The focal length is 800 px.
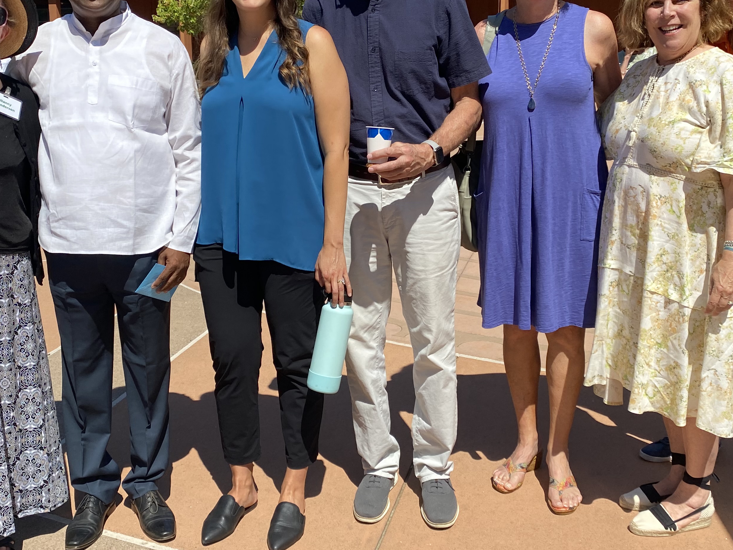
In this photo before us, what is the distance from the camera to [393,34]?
107 inches

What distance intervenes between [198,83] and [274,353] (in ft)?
3.29

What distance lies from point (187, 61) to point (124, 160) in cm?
40

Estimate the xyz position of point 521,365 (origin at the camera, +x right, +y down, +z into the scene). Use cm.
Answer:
(61, 35, 318)

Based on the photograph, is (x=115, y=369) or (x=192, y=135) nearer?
(x=192, y=135)

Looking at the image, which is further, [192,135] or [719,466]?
[719,466]

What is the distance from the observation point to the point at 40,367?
2779mm

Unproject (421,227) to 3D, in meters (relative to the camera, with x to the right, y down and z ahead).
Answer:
(0.20, -0.17, 2.87)

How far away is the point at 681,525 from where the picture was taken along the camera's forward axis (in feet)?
9.55

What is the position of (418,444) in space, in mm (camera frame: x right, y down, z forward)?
(198, 647, 3120)

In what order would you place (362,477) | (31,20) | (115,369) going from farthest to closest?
(115,369), (362,477), (31,20)

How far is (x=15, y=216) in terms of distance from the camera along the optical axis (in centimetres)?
259

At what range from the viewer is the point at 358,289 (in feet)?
9.74

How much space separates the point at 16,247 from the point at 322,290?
1.04m

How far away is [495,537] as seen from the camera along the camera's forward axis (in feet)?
9.51

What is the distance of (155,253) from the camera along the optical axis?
2784 millimetres

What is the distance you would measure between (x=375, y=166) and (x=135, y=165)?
31.6 inches

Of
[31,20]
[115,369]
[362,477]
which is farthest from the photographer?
[115,369]

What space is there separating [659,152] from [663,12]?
459 millimetres

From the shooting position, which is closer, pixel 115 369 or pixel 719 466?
pixel 719 466

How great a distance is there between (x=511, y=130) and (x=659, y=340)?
0.88 metres

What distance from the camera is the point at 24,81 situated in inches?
104

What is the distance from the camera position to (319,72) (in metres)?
2.60
